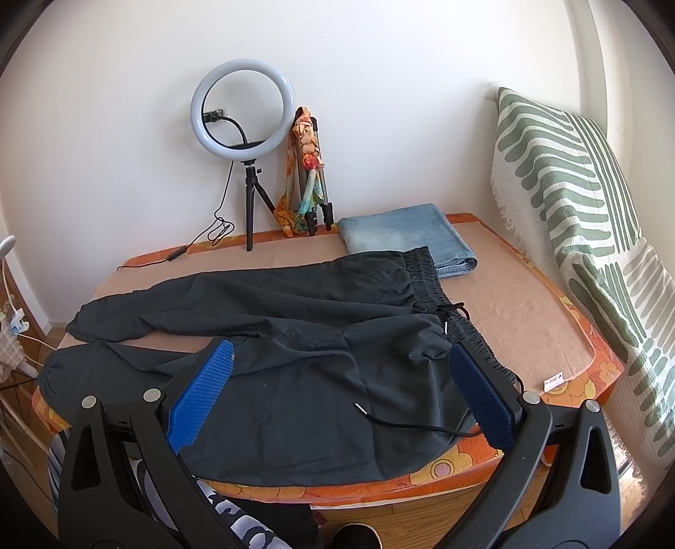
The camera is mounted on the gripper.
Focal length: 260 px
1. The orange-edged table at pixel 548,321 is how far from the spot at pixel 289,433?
about 0.435 meters
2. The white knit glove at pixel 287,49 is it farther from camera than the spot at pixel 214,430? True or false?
I don't see any white knit glove in this image.
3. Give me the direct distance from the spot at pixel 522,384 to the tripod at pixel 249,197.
about 0.672 meters
